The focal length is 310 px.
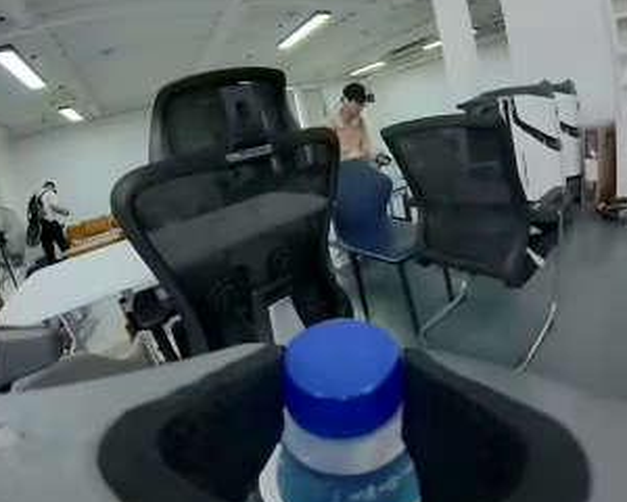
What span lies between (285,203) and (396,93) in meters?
4.674

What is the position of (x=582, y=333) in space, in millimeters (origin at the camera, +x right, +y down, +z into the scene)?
(1128, 404, 1088)

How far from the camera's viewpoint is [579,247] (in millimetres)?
1624

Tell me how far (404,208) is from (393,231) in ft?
3.261

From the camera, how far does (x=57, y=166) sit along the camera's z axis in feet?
14.199

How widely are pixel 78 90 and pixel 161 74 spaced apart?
1.260m

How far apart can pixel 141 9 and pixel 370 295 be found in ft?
10.195

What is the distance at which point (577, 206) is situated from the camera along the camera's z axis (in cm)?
214.7

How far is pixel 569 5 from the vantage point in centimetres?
174.5

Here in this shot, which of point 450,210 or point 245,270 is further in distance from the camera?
point 450,210

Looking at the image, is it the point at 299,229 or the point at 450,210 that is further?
the point at 450,210

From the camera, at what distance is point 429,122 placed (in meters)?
0.857

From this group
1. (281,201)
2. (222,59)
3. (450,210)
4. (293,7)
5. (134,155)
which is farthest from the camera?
(134,155)

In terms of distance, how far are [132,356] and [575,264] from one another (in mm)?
2100

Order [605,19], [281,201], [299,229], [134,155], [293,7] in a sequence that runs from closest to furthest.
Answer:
[281,201], [299,229], [605,19], [293,7], [134,155]

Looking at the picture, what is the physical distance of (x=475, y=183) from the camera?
0.922 metres

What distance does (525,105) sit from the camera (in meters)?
1.743

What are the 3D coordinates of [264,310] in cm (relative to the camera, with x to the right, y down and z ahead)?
(-11.4, 13.9, 74.0)

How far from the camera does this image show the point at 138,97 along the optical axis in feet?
14.579

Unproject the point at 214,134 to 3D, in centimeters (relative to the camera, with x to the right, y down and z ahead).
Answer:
(-19.5, -21.8, 57.0)

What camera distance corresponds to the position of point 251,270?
0.778 metres

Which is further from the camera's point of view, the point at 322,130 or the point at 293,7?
the point at 293,7

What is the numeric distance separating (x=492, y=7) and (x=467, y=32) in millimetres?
2075
